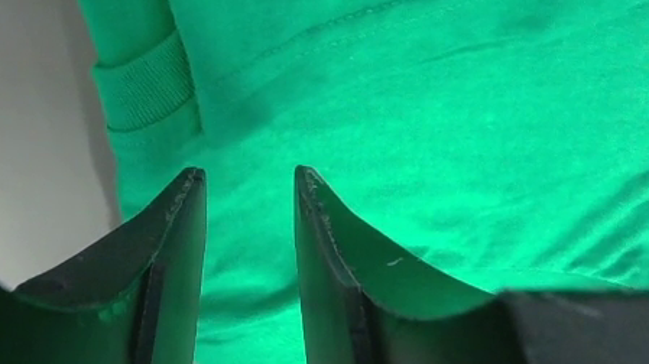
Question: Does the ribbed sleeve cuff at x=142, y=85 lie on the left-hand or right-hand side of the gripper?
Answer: I'd say left.

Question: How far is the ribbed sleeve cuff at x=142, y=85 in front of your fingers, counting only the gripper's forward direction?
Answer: 0.9 in ahead.

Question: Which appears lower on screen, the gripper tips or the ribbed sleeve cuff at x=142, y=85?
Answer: In the camera image, the gripper tips appear lower than the ribbed sleeve cuff at x=142, y=85.

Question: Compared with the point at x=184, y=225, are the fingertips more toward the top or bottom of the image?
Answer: The fingertips are closer to the top edge than the point at x=184, y=225.

